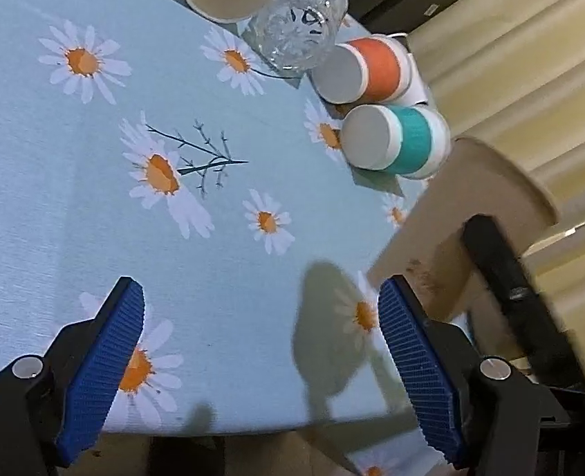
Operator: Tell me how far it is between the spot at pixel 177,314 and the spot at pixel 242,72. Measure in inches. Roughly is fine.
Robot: ~8 inches
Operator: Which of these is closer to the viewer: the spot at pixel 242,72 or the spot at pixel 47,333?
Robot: the spot at pixel 47,333
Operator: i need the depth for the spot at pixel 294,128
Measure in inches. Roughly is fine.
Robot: ~13 inches
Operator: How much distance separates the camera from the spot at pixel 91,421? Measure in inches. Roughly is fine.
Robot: ~3 inches
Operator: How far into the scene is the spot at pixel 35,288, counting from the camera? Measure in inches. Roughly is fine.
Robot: ~6 inches
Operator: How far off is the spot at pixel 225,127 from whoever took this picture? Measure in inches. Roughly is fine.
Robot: ~10 inches
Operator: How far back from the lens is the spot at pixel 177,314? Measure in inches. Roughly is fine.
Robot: ~8 inches
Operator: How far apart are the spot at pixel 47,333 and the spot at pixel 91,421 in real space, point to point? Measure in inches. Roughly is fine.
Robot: ~3 inches
